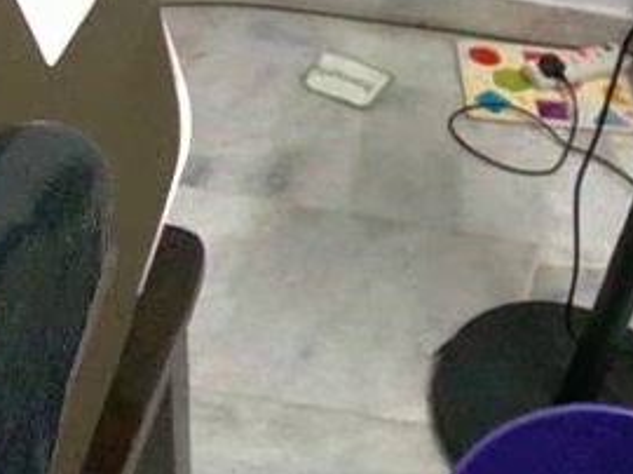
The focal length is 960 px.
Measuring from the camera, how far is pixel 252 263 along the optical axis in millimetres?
1089

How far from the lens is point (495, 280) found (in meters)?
1.107

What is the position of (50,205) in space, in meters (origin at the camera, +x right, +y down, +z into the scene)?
(-0.023, -0.003, 0.082)

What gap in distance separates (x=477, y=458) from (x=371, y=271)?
483mm

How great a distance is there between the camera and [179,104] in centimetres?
45.4

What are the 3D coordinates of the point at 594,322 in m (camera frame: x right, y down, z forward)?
(0.257, 0.078, 0.885)

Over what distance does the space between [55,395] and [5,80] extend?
0.716 ft

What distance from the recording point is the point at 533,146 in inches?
50.37

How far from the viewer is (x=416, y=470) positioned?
93.9 centimetres

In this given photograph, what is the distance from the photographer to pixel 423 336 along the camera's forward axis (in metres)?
1.042

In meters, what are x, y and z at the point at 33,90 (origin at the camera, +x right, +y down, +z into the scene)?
(-0.090, -0.047, 0.303)

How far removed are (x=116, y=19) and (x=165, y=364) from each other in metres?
0.198

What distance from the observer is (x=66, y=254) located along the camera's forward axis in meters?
0.088

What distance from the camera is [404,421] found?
0.972 m

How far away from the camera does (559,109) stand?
1345mm
